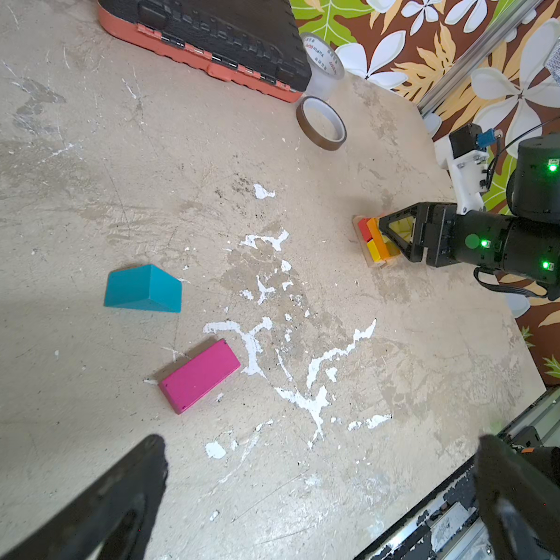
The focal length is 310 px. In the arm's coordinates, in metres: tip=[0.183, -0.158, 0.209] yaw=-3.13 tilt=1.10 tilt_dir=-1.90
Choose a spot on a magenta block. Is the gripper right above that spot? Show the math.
Magenta block: pixel (199, 376)
Going straight down, the gripper lands at: (169, 469)
Error right in the picture ≈ 0.007 m
Error up in the picture ≈ 0.063 m
Picture right, in the arm's axes = (cos(yaw), sin(yaw)) = (cos(-3.13), sin(-3.13)) = (-1.000, -0.012)
Picture up, in the arm's axes = (-sin(yaw), cos(yaw)) = (0.012, -1.000)
Move = error right * picture right + error up * picture up = 0.007 * (-1.000, -0.012) + 0.063 * (0.012, -1.000) = (-0.006, -0.063) m
New position = tip + move = (0.183, -0.158) + (-0.006, -0.063) = (0.177, -0.221) m
Length of the move = sqrt((-0.006)^2 + (-0.063)^2) = 0.063 m
Lined up (within 0.02 m)? 0.063 >= 0.02, so no
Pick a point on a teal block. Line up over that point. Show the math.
Teal block: pixel (143, 288)
Going straight down, the gripper lands at: (169, 469)
Error right in the picture ≈ -0.052 m
Error up in the picture ≈ 0.118 m
Picture right, in the arm's axes = (cos(yaw), sin(yaw)) = (cos(-3.13), sin(-3.13)) = (-1.000, -0.012)
Picture up, in the arm's axes = (-sin(yaw), cos(yaw)) = (0.012, -1.000)
Move = error right * picture right + error up * picture up = -0.052 * (-1.000, -0.012) + 0.118 * (0.012, -1.000) = (0.053, -0.117) m
New position = tip + move = (0.183, -0.158) + (0.053, -0.117) = (0.236, -0.275) m
Length of the move = sqrt(0.053^2 + (-0.117)^2) = 0.128 m
Lined up to begin with (within 0.02 m)? 0.128 >= 0.02, so no
